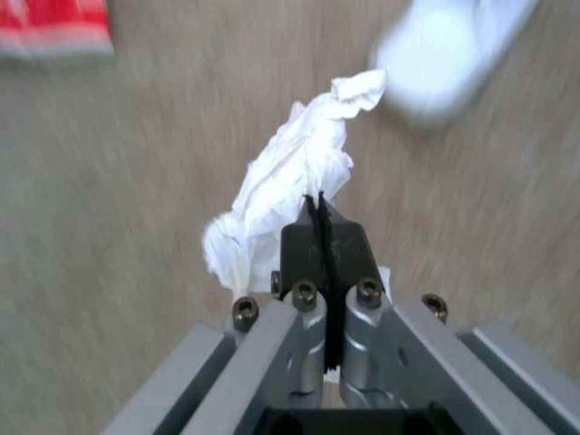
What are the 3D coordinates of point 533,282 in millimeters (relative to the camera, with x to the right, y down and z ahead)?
(194, 39, 235)

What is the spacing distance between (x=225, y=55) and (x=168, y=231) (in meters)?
0.148

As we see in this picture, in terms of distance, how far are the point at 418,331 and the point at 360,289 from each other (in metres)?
0.022

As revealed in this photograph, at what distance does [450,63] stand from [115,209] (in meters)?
0.314

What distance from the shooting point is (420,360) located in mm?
71

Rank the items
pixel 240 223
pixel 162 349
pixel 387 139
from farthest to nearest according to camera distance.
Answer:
pixel 387 139
pixel 162 349
pixel 240 223

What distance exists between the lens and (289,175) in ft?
0.507

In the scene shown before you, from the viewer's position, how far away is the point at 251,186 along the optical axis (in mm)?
160

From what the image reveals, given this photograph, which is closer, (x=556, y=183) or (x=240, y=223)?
(x=240, y=223)

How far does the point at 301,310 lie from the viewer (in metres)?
0.090

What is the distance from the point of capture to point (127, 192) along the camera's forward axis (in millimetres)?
262

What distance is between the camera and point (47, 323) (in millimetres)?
232

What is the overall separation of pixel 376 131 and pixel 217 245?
0.601ft

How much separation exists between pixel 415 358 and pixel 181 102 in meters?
0.279

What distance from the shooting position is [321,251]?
11.2 centimetres

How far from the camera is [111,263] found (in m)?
0.244

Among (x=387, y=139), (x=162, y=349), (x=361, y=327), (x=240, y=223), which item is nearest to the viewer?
(x=361, y=327)

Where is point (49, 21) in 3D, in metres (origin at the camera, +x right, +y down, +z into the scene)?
(-0.233, -0.142, 0.282)

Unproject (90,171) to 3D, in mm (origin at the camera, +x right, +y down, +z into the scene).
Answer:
(-185, -32, 268)

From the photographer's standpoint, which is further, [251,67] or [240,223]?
[251,67]

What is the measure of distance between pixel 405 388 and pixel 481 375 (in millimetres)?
21

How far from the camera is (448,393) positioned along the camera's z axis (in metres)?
0.063

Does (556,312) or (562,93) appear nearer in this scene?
(556,312)
